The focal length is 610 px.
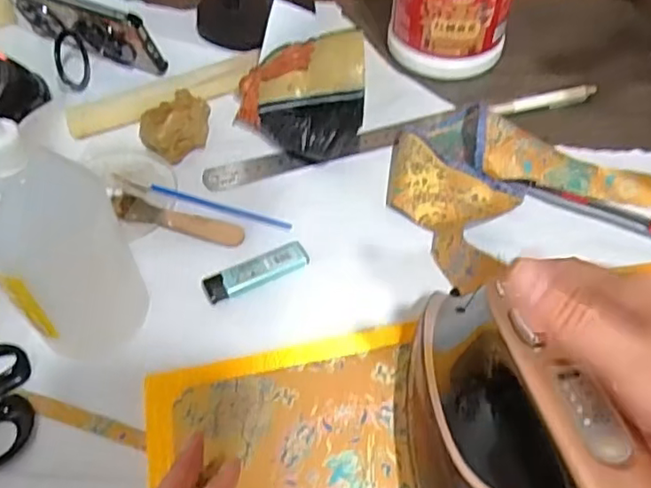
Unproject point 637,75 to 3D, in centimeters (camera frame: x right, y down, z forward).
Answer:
(30.4, -16.4, 59.1)

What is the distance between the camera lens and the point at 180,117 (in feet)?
1.69

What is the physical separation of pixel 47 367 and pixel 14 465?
64 millimetres

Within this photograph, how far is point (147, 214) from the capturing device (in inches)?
19.18

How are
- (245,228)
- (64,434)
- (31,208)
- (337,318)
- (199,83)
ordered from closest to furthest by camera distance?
(31,208)
(64,434)
(337,318)
(245,228)
(199,83)

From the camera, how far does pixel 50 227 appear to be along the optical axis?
1.169 feet

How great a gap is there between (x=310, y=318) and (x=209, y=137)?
0.719 feet

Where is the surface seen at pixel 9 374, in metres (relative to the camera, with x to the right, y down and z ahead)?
(-0.215, 0.089, 0.412)

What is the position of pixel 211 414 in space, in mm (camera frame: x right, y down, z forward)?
(-73, 109, 388)

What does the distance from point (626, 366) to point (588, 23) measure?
0.54 metres

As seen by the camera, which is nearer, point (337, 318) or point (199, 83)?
point (337, 318)

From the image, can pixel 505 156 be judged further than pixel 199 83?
No

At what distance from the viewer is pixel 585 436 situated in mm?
238

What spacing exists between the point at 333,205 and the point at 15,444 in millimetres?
280

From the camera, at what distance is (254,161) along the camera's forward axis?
530mm

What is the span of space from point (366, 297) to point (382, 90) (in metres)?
0.25

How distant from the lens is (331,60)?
508mm

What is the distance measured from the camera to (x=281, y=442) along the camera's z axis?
37.5 centimetres

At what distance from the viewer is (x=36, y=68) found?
594 millimetres

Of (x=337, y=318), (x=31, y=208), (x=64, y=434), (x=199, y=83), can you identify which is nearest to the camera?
(x=31, y=208)

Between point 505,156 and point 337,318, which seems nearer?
point 337,318

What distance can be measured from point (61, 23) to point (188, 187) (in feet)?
0.78

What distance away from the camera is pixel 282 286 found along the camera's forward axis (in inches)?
17.75
